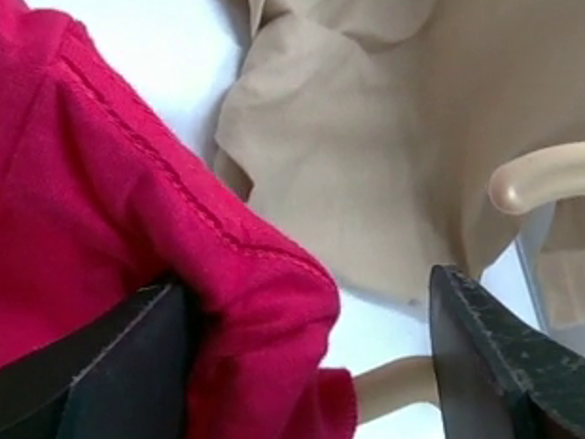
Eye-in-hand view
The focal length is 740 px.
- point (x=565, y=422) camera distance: 68 mm
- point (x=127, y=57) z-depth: 456 mm
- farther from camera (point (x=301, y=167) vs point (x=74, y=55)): Point (x=301, y=167)
